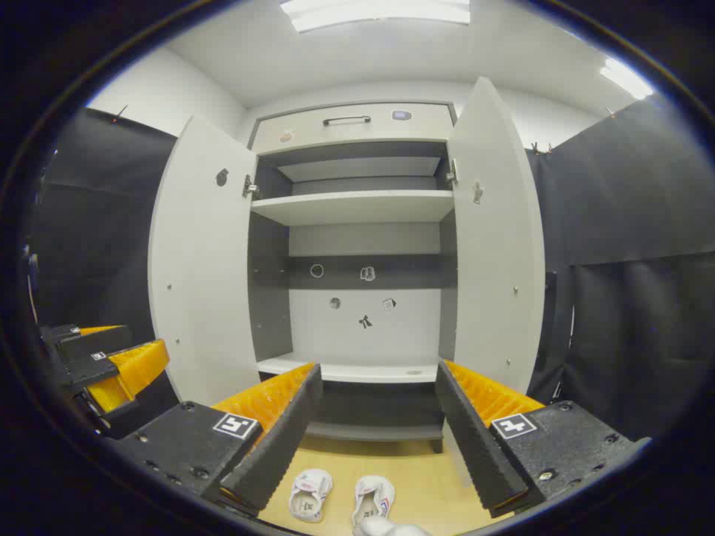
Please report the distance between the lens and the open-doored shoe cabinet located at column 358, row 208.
Its depth is about 59.2 cm.
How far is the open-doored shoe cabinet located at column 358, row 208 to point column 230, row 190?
Best guess: 31.9 cm.
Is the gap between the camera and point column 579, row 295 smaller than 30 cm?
no
